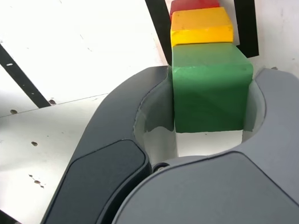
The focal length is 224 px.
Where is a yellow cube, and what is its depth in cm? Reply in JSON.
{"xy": [201, 25], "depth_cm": 13.8}
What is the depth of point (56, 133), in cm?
33.1
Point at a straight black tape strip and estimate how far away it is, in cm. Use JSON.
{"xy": [15, 68], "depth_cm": 26.2}
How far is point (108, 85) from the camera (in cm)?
27.2
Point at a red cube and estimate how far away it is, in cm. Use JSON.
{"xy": [193, 3], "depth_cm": 19.5}
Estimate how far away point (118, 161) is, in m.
0.068
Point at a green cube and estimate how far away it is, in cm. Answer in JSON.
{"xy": [209, 91], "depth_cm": 10.5}
